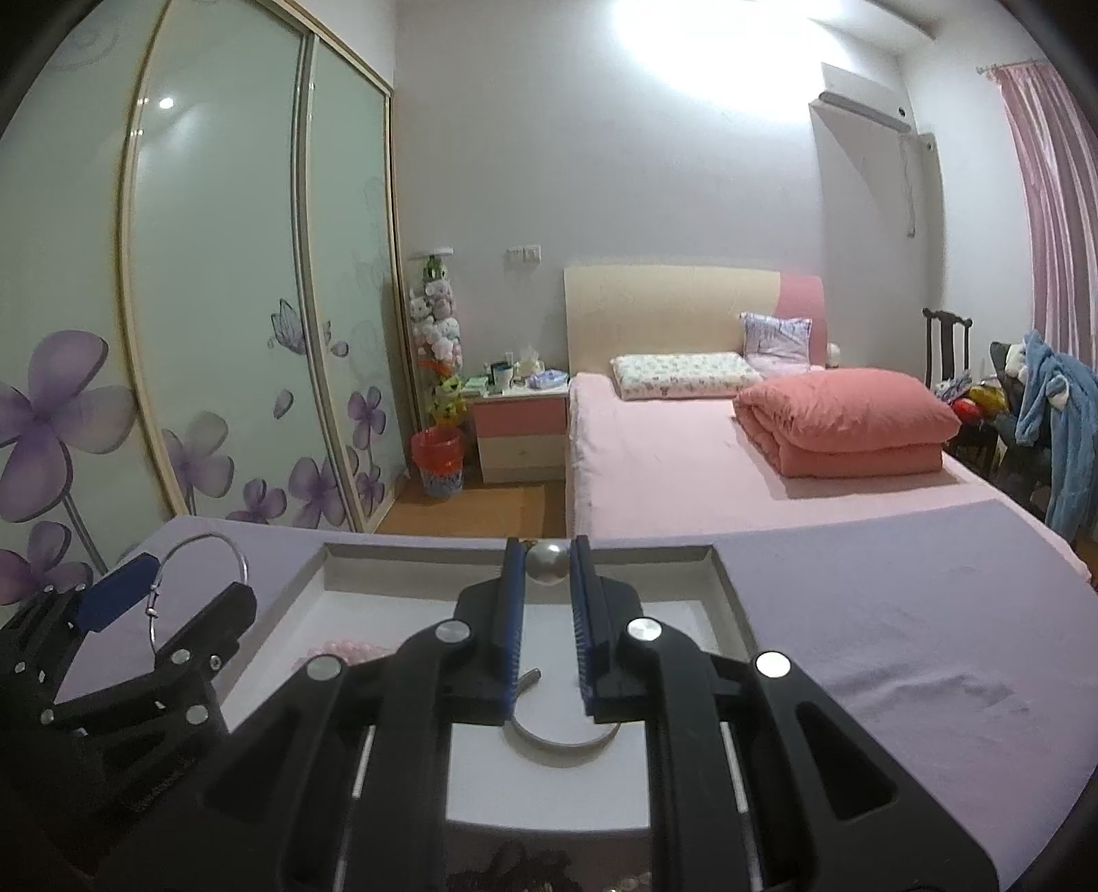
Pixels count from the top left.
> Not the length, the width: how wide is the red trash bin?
0.228 m
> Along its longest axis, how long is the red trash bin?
0.367 m
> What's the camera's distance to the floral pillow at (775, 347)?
1.891 m
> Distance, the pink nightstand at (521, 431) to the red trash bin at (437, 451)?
0.408 m
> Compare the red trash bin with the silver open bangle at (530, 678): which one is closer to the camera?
The silver open bangle
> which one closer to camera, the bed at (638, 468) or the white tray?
The white tray
